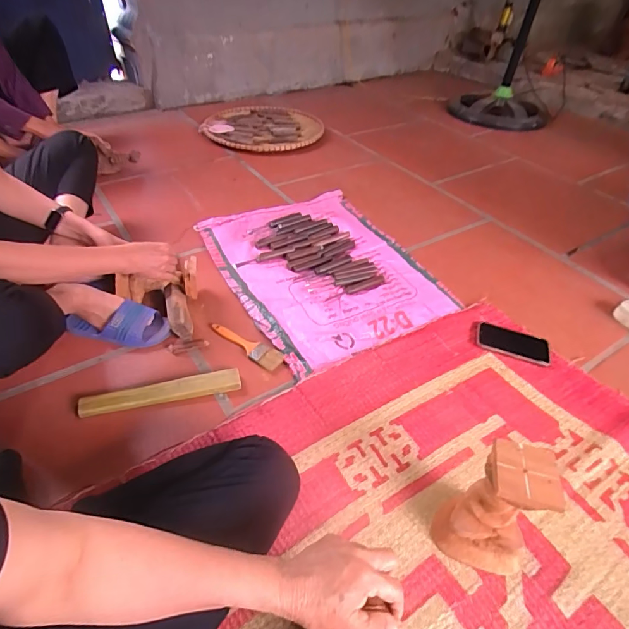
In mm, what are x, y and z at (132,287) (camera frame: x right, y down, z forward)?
(-387, -58, 856)

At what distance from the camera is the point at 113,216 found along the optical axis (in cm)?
113.8

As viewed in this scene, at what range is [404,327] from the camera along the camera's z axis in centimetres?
92.4

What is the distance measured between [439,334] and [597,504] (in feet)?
1.285

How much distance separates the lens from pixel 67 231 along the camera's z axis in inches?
32.86

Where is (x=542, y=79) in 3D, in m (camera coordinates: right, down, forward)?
(1.164, -1.208, 2.142)

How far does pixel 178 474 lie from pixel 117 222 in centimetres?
84.4

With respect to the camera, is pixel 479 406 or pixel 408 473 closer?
pixel 408 473

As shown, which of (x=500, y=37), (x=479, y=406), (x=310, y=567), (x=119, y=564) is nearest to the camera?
(x=119, y=564)

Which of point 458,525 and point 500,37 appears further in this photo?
point 500,37

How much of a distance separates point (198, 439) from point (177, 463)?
13.0 centimetres

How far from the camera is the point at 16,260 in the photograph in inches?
23.93

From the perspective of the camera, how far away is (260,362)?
0.821m

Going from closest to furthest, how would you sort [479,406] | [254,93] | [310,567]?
1. [310,567]
2. [479,406]
3. [254,93]

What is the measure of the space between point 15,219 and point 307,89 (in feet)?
5.565

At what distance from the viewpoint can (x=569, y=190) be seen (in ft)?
4.833

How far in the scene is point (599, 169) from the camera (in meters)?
1.595

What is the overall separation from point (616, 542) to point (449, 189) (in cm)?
111.6

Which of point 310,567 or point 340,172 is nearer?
point 310,567

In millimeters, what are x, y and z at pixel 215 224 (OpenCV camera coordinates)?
(-282, -257, 1153)

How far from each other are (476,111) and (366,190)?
2.852 ft

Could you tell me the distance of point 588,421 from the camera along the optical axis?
789 mm

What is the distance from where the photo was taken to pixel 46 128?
1071mm
